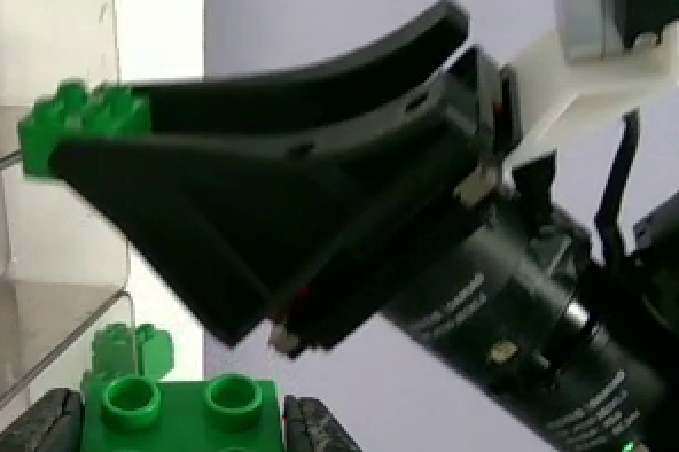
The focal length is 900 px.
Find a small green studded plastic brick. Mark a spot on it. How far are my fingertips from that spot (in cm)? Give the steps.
Where the fingertips would meet: pixel (186, 415), depth ≈ 14.9 cm
Small green studded plastic brick: pixel (106, 111), depth ≈ 27.5 cm
Ahead = object depth − fingertip depth = 27.5 − 14.9 = 12.6 cm
Right of the fingertips ≈ -2.9 cm
Down from the fingertips ≈ -7.9 cm
Distance = √(ahead² + right² + down²) = √(12.6² + (-2.9)² + (-7.9)²) = 15.2 cm
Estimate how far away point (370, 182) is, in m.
0.237
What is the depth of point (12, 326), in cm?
36.5
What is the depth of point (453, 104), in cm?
22.8
